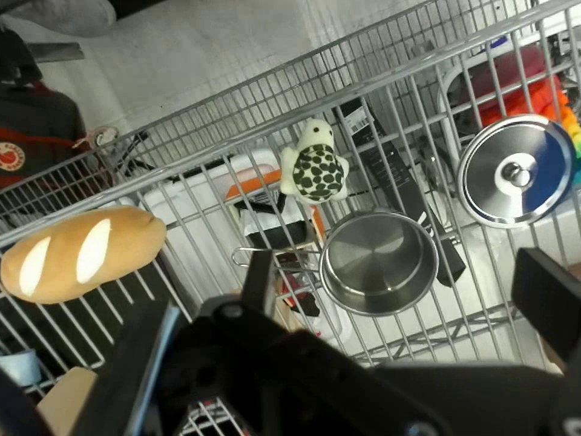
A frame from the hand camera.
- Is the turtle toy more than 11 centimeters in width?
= no
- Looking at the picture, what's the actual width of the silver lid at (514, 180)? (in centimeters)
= 10
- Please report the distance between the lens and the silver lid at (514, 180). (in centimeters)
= 39
